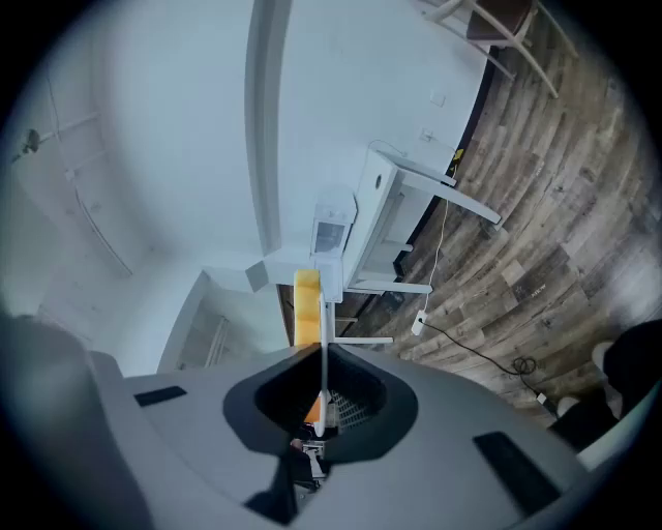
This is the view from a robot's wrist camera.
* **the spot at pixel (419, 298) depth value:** 1295 millimetres
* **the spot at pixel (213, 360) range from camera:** 2601 millimetres
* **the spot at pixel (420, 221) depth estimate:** 1288 millimetres
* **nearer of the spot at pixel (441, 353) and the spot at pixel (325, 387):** the spot at pixel (325, 387)
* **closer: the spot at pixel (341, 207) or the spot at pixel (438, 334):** the spot at pixel (341, 207)
